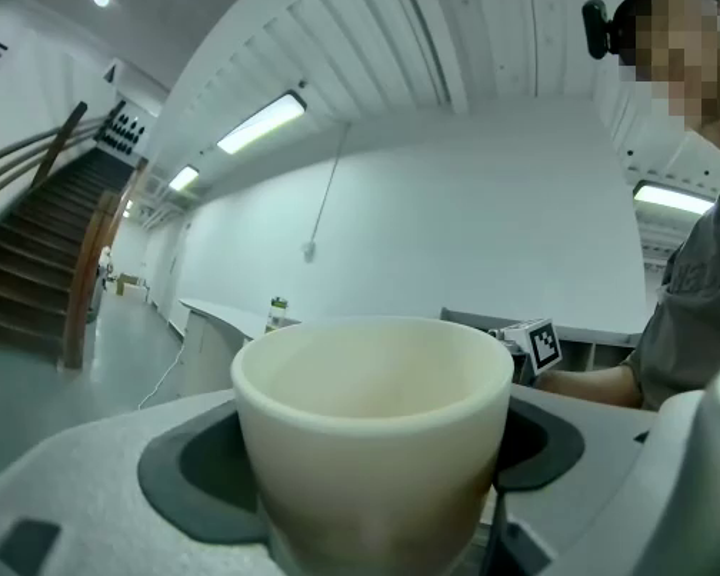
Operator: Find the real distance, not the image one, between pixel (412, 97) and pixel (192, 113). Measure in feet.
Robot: 7.9 feet
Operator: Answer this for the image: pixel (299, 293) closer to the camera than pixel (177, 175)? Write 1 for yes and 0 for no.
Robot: 1
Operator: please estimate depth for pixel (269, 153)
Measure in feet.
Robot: 7.6 feet
